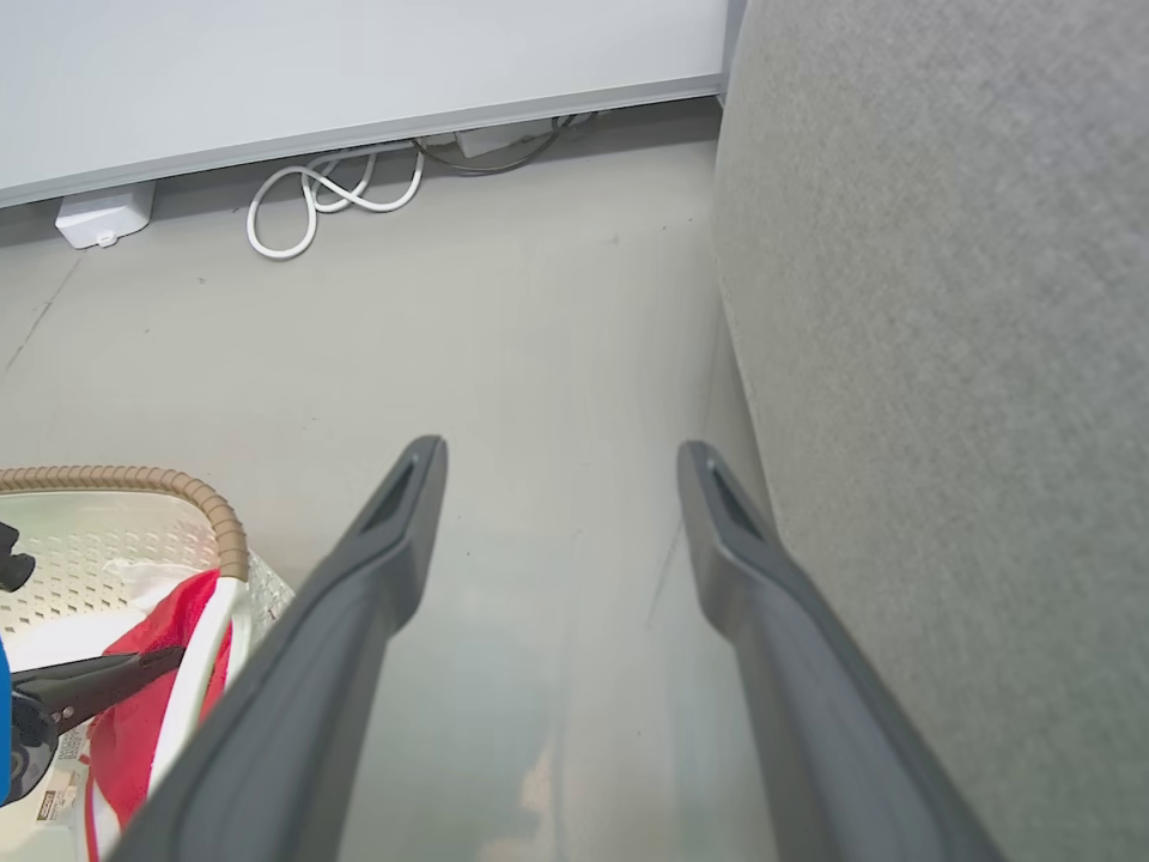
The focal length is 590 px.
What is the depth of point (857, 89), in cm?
17.0
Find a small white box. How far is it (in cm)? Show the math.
Location: (103, 219)
Edge pixels: (57, 227), (152, 209)
Span in the image = sqrt((152 - 57)**2 + (227 - 209)**2) = 97 px
True span ~ 10.1 cm
Depth = focal length * true span / span in the image = 590 * 10.1 / 97 = 61.4 cm
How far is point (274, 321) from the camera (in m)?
0.553
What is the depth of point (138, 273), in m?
0.617
